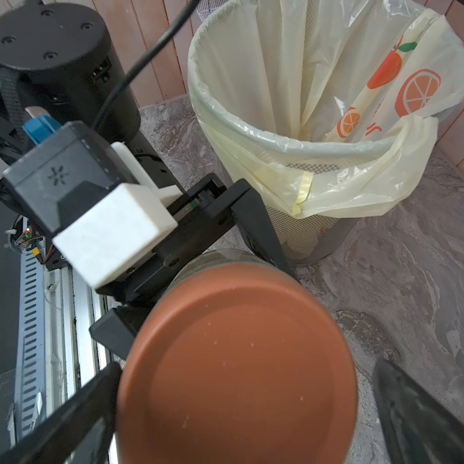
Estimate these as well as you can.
How far laterally do the gripper fingers have to travel to be aligned with the terracotta lid seen at (x=240, y=384) (cm)? Use signs: + is right.
Answer:
-0.4
